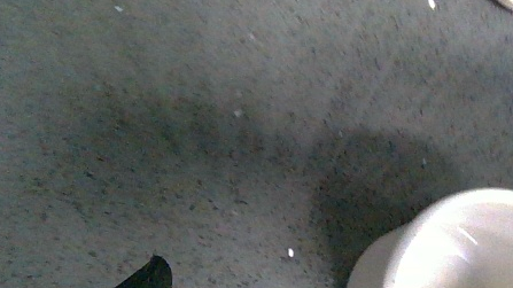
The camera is 23.3 cm above the work surface.
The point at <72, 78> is 0.0 cm above the work surface.
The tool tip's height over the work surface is 13.1 cm.
